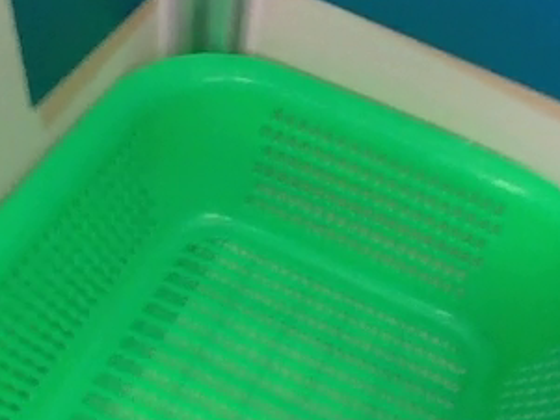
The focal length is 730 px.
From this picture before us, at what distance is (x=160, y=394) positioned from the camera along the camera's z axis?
35.8 cm

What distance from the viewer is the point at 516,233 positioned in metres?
0.366

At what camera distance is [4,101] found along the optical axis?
0.280m

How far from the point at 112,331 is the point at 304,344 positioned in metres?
0.100

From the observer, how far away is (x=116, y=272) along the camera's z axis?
380 millimetres

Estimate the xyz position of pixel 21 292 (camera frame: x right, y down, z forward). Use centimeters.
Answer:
(-10.7, 3.5, 30.5)

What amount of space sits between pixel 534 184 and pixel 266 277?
5.93 inches

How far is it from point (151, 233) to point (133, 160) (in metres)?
0.054

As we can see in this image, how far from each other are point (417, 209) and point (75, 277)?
0.177 meters

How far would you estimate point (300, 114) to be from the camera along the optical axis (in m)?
0.383

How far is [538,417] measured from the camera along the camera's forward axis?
1.064 feet

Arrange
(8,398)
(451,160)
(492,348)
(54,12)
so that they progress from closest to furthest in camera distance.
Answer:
(54,12)
(8,398)
(451,160)
(492,348)

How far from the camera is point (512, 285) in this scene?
378 millimetres

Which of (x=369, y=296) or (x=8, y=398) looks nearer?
(x=8, y=398)

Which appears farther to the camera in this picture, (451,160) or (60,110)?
(451,160)

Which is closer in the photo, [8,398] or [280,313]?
[8,398]

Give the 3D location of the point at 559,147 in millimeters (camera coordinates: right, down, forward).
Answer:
(141, -31, 368)

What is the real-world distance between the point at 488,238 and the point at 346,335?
9.1 centimetres

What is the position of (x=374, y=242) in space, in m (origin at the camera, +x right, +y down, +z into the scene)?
(0.053, 0.019, 0.406)

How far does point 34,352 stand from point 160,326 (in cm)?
7.2

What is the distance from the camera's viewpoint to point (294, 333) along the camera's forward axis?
0.389m

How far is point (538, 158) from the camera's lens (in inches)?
14.86

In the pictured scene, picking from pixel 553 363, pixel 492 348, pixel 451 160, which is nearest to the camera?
pixel 553 363
